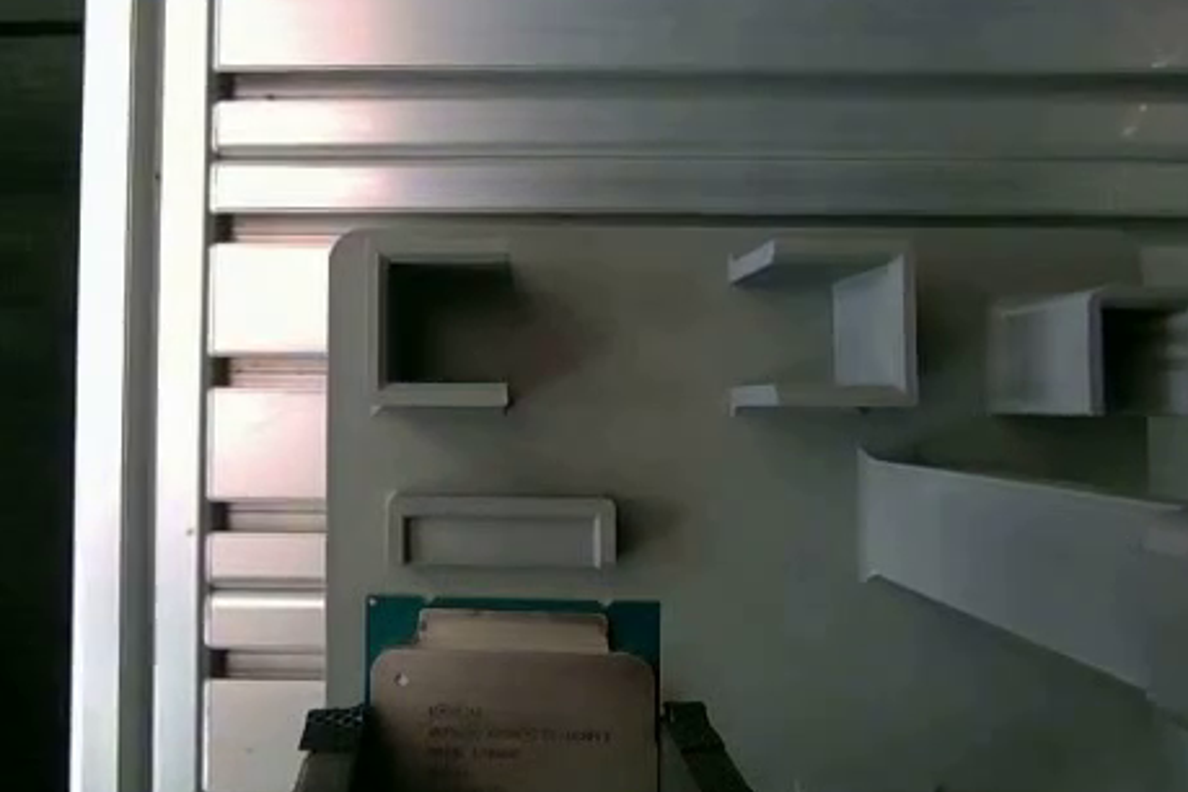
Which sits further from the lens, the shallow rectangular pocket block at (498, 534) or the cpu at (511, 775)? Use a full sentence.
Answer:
Of the cpu at (511, 775) and the shallow rectangular pocket block at (498, 534), the one with the larger depth is the shallow rectangular pocket block.
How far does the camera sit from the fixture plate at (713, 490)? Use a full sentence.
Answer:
By my estimate, the fixture plate at (713, 490) is 27.2 cm from the camera.
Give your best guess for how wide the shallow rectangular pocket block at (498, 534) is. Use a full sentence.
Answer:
The width of the shallow rectangular pocket block at (498, 534) is 1.9 cm.
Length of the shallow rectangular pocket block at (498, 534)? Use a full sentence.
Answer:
Physically, the shallow rectangular pocket block at (498, 534) is about 5.8 cm in length.
